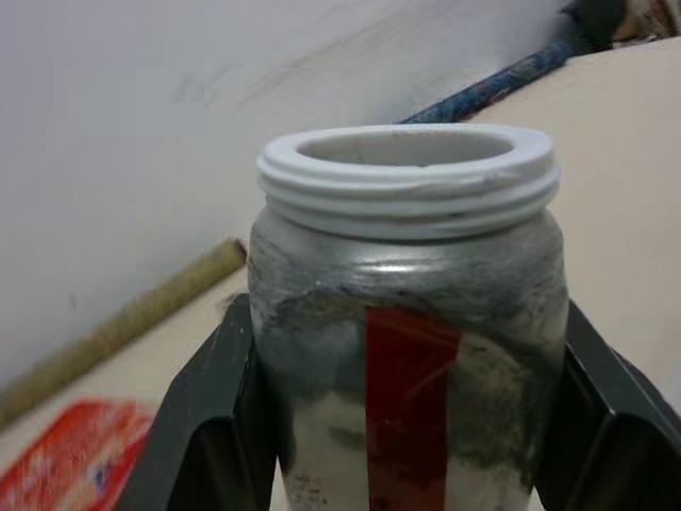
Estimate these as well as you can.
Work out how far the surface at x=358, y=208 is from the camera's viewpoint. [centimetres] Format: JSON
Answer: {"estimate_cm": 5.5}
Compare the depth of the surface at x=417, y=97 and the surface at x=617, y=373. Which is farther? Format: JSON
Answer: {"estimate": "surface at x=417, y=97"}
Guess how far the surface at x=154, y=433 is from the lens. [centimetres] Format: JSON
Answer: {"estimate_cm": 5.7}
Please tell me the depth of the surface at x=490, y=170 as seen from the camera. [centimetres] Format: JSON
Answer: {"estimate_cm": 5.5}
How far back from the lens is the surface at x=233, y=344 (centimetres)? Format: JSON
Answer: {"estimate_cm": 6.8}
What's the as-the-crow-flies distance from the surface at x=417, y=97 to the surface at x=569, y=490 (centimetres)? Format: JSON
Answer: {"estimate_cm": 84.3}
